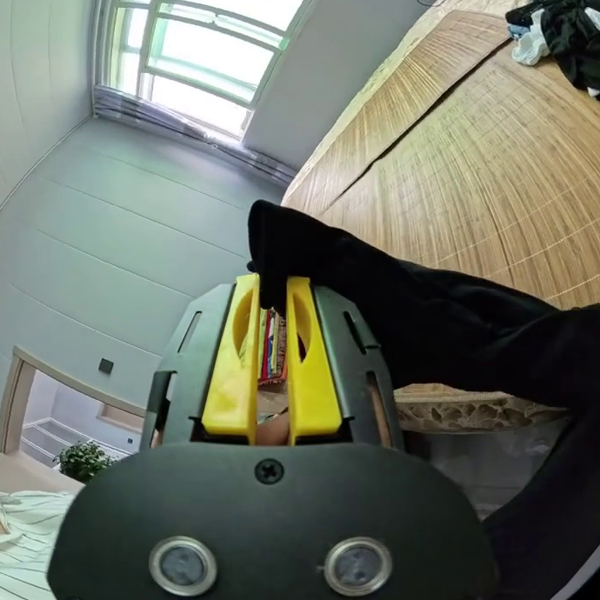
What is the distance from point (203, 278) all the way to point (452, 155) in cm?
217.9

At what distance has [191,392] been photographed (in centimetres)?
6.6

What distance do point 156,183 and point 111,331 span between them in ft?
5.316

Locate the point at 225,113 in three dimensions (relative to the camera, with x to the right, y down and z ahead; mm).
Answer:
(-798, -2103, 2187)

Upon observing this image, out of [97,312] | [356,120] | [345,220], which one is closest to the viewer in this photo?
[345,220]

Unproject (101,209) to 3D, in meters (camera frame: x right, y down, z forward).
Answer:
(-1.948, -0.889, 1.801)

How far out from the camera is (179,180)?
2.302 meters

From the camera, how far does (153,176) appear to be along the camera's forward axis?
215.6 centimetres

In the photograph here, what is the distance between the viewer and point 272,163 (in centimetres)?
257.8

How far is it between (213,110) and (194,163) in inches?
26.49

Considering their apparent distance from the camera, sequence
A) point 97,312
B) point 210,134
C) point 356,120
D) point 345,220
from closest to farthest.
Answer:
point 345,220 < point 356,120 < point 97,312 < point 210,134

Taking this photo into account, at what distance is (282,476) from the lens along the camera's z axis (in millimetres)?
46

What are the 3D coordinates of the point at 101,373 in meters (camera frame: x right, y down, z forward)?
(-1.610, 0.628, 1.538)

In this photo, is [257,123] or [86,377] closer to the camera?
[86,377]

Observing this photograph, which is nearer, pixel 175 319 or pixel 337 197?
pixel 337 197

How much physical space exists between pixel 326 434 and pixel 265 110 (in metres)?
2.759

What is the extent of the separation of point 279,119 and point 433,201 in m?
2.345

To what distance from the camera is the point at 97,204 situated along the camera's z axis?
178.8 cm

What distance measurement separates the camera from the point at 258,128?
2.202 metres

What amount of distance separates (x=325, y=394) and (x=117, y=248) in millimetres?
2492

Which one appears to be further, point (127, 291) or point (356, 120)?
point (127, 291)

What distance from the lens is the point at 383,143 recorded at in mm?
721

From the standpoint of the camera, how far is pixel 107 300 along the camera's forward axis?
1.700 metres
